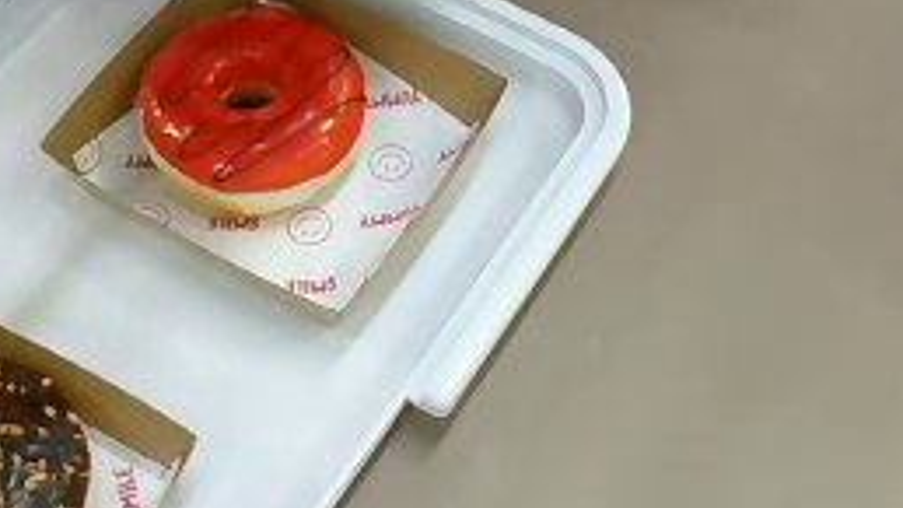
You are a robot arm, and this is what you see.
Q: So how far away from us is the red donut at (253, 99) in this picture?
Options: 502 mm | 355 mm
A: 502 mm
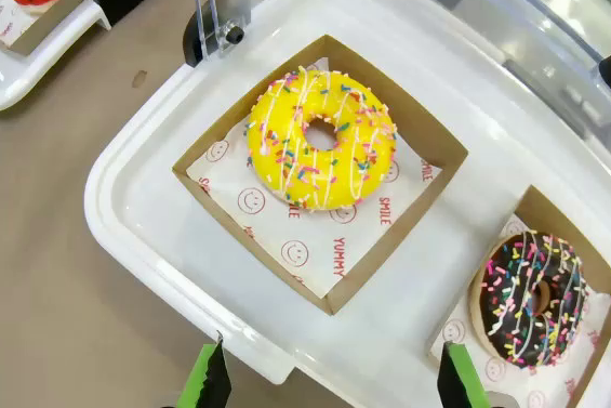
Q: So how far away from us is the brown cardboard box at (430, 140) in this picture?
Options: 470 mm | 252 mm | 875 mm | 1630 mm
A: 252 mm
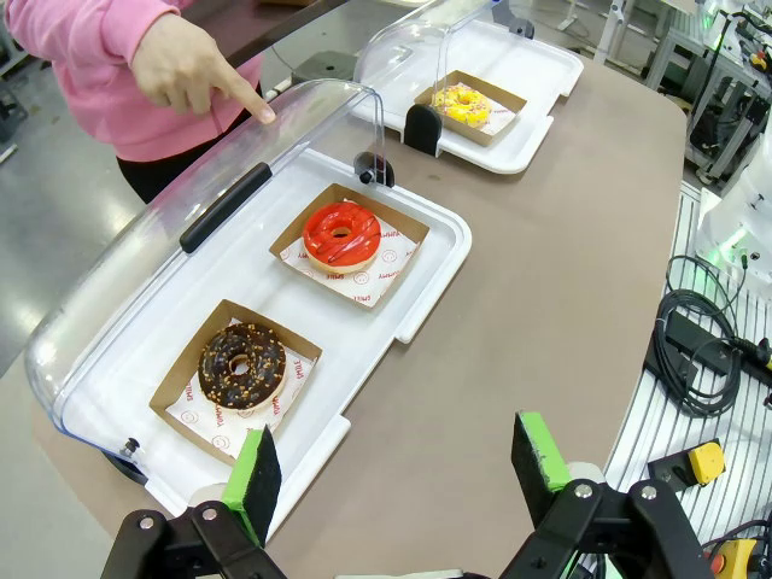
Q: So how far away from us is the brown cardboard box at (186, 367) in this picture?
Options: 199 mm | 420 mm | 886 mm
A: 420 mm
